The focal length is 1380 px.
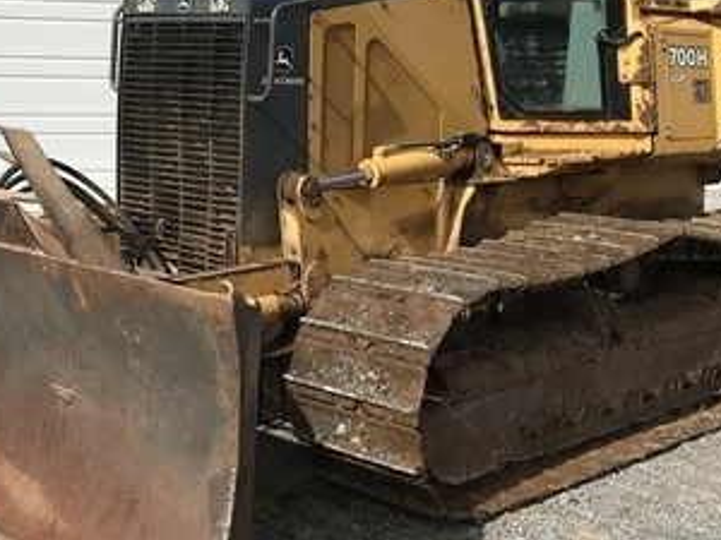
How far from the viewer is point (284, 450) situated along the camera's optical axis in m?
5.74

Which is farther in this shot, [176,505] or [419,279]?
[419,279]

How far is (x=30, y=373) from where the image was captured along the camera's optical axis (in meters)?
4.45

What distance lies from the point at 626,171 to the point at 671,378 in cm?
100

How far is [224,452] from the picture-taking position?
3854 millimetres

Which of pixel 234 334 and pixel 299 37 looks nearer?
pixel 234 334

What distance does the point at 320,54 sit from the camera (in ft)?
17.1

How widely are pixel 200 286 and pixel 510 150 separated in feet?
5.20

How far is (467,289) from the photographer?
475 centimetres

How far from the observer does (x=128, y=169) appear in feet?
18.2

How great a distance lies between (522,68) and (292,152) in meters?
1.26

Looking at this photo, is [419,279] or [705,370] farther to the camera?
[705,370]

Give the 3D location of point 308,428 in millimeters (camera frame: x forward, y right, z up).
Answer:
(4777, -177, -542)

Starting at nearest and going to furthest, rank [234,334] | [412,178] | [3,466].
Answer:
[234,334] < [3,466] < [412,178]

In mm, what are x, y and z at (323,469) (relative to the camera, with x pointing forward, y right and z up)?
(5223, -140, -744)

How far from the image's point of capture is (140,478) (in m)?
4.05

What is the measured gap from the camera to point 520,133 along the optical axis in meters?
5.84

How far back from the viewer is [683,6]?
6420 millimetres

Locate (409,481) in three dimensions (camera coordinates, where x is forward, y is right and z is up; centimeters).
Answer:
(471, 17, -71)

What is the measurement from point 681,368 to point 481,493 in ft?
5.04

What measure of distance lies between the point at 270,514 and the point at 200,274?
2.96ft

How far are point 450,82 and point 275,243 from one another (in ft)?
3.49

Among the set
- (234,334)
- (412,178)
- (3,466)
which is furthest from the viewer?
(412,178)
